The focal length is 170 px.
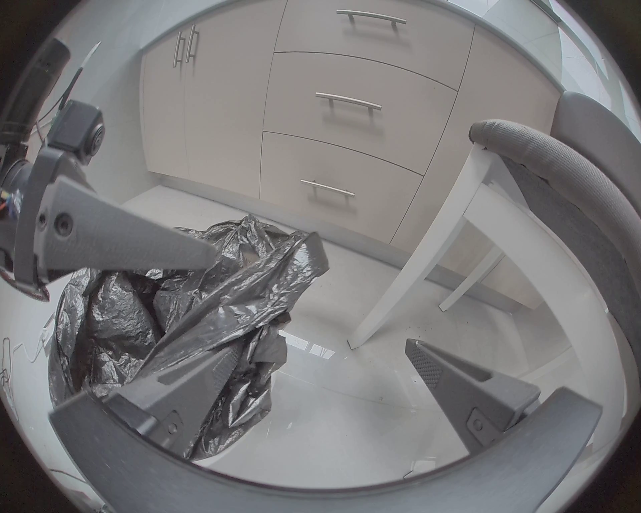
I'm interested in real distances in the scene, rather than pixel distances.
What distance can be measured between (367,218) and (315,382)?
17.10 inches

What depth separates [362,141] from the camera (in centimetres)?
36.5

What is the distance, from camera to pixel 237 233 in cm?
16.0

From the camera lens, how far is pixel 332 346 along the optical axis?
1.203 ft

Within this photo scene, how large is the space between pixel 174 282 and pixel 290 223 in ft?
1.723

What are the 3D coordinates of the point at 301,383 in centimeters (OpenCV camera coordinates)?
(-3.9, 25.2, 29.4)

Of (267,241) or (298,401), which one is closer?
(267,241)

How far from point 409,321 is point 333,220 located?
1.248 feet

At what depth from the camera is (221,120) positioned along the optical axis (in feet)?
1.337

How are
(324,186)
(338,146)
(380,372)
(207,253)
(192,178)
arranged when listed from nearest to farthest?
1. (207,253)
2. (380,372)
3. (338,146)
4. (324,186)
5. (192,178)

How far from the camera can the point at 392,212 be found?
45.2 cm

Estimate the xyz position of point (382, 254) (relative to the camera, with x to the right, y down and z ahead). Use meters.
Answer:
(0.222, -0.009, 0.605)

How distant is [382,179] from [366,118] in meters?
0.157

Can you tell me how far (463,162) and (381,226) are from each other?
0.918 feet

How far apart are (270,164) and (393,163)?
34.7 centimetres

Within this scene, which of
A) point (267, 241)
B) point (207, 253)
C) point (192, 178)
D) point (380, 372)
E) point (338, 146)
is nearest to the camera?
point (207, 253)

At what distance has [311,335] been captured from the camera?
0.378 meters

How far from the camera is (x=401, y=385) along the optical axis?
316mm

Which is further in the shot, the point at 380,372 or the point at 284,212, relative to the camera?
the point at 284,212

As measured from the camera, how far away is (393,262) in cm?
61.0

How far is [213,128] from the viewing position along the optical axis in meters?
0.428

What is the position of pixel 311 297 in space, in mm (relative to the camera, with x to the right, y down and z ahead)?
(-26, 110, 455)
